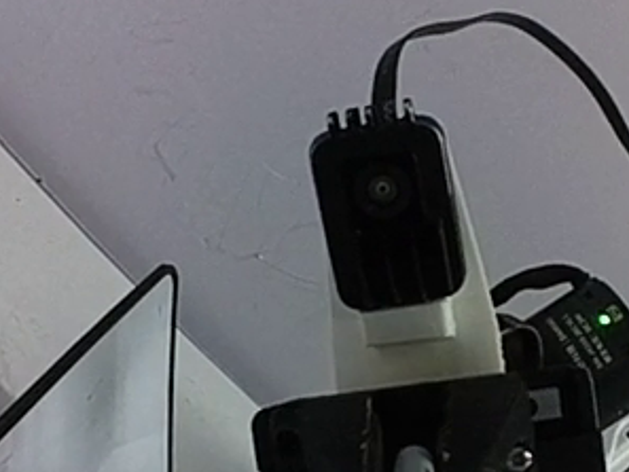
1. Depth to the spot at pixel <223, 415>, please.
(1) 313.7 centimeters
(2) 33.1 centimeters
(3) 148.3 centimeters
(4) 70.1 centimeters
(4)
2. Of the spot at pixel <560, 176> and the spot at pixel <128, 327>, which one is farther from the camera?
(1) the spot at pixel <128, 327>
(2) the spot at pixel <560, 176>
(2)
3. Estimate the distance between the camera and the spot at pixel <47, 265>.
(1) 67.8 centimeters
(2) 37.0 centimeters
(1)
